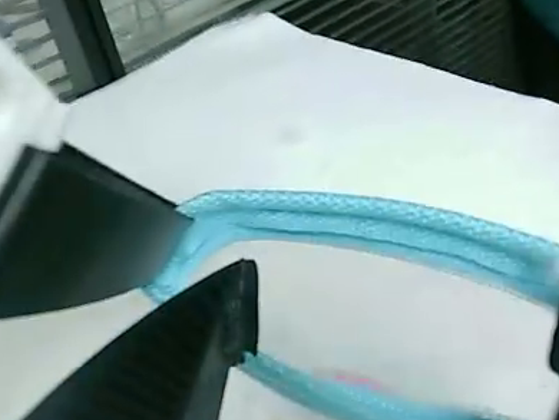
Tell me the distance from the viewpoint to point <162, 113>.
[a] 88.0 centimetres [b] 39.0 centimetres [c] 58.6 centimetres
c
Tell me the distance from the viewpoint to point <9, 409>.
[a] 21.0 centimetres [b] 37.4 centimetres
b
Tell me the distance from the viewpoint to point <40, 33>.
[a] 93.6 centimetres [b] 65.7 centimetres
b
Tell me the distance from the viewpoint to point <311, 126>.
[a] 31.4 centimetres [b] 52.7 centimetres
b
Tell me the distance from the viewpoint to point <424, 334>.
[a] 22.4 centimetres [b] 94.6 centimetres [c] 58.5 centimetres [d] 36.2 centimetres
d
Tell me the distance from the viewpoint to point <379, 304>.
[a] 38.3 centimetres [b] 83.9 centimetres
a
